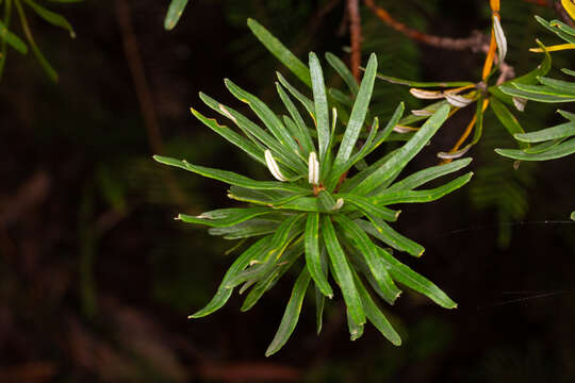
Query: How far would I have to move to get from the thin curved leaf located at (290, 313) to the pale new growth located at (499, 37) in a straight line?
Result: 9.1cm.
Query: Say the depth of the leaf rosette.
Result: 18.7cm.
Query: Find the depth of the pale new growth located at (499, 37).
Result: 19.3cm.
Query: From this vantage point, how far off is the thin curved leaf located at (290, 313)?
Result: 19.0cm.
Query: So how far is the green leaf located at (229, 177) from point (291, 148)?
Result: 2.0cm.
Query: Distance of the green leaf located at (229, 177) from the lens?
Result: 18.4cm.
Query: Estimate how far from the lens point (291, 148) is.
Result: 19.4cm.
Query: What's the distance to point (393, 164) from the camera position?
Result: 18.5cm.
